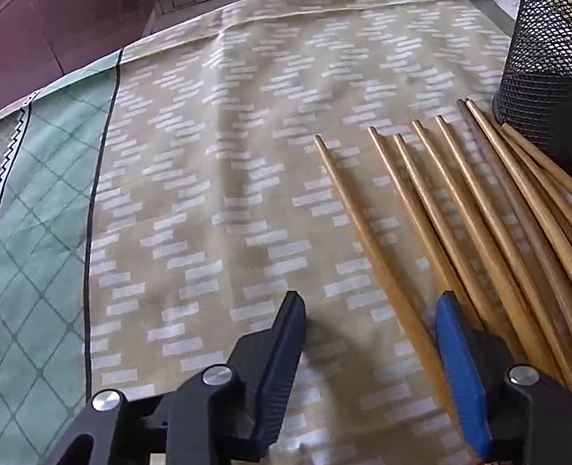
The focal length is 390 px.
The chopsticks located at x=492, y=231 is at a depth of 13.2 cm.
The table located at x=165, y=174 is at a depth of 18.0 cm.
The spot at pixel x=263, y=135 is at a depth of 18.3 cm.
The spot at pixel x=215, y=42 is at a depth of 23.8 cm.
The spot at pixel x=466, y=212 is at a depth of 13.8 cm.
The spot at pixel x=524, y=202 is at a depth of 13.4 cm.
